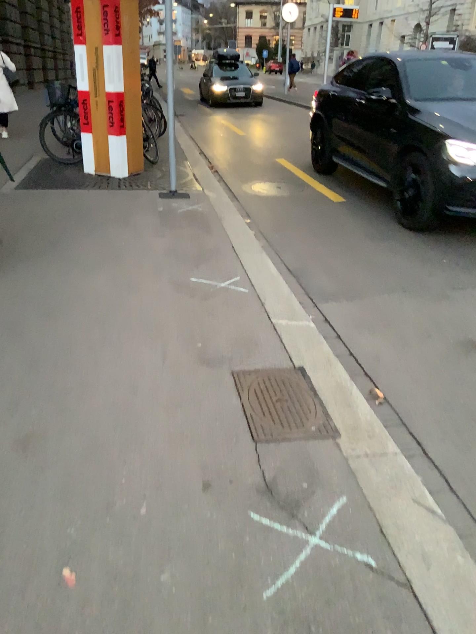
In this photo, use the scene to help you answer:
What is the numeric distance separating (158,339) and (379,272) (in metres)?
2.06

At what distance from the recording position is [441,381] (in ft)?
8.87

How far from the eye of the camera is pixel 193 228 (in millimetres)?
4715

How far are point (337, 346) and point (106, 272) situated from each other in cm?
166

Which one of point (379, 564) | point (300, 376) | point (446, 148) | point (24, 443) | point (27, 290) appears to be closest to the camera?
point (379, 564)

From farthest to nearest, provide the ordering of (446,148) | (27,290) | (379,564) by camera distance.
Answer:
(446,148)
(27,290)
(379,564)

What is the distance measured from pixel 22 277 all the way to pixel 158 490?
87.4 inches

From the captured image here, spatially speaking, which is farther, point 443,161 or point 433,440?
point 443,161

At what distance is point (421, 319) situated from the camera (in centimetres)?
338

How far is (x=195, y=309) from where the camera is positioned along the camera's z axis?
124 inches

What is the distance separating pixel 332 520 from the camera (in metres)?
1.74

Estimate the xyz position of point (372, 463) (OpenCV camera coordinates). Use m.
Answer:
(0.52, 0.59, 2.01)

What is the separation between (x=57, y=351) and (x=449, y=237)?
3.73 m

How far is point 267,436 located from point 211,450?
251mm

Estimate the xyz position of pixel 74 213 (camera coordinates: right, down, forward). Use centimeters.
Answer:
(-153, -91, 494)

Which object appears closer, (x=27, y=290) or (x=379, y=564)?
(x=379, y=564)

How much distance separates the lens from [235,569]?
155cm

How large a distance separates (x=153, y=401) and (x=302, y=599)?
42.6 inches

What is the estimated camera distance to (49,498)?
1774 mm

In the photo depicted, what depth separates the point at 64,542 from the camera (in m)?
1.61

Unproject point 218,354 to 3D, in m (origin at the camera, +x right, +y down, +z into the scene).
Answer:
(-0.10, 0.23, 2.70)

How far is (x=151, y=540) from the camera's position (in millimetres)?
1635

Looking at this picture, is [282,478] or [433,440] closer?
[282,478]
